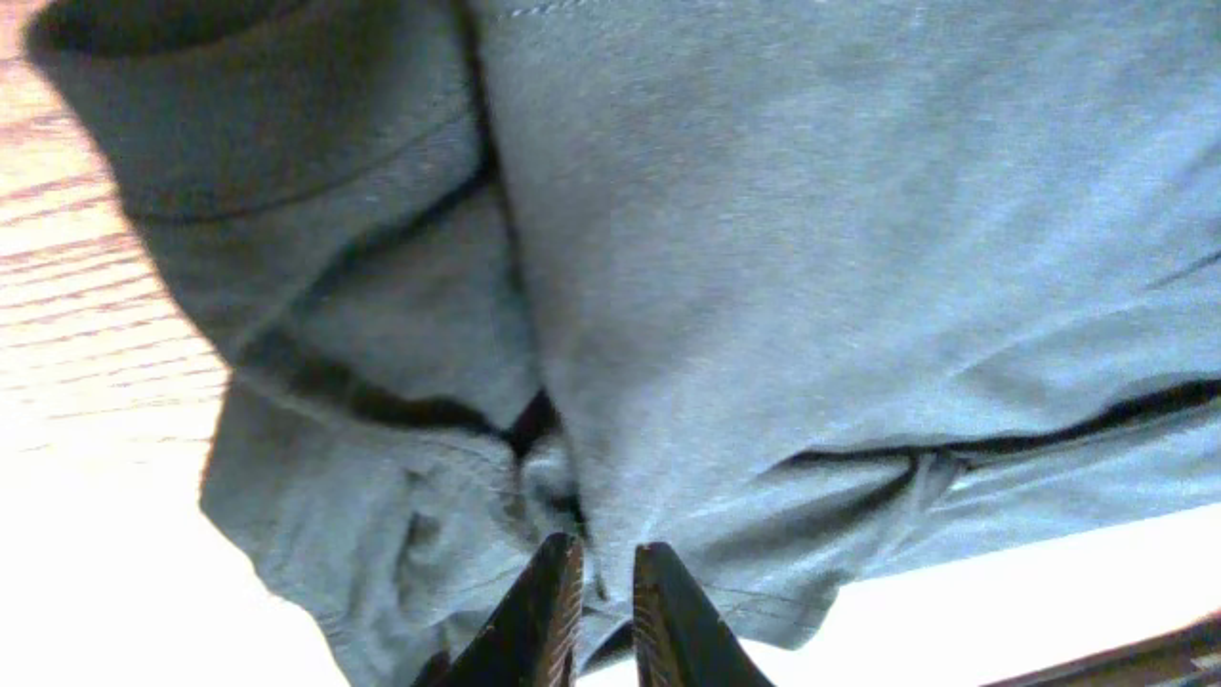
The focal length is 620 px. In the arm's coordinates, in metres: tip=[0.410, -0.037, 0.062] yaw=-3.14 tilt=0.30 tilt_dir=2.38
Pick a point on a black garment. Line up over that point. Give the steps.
Black garment: at (798, 235)
Spot straight below the gripper: (554, 342)
Gap right in the image ≈ 0.053 m
Gap up in the image ≈ 0.022 m
Image right, in the arm's axes = (cos(yaw), sin(yaw)) = (cos(-3.14), sin(-3.14)) = (-1.000, -0.002)
Image up, in the arm's axes = (-sin(yaw), cos(yaw)) = (0.002, -1.000)
Move = gap right * image right + gap up * image up = 0.053 * (-1.000, -0.002) + 0.022 * (0.002, -1.000) = (-0.053, -0.022) m
Target = tip + move = (0.410, -0.037) + (-0.053, -0.022) = (0.357, -0.059) m
Distance to move = sqrt((-0.053)^2 + (-0.022)^2) = 0.057 m
Lined up to begin with (within 0.02 m)? 0.057 >= 0.02, so no
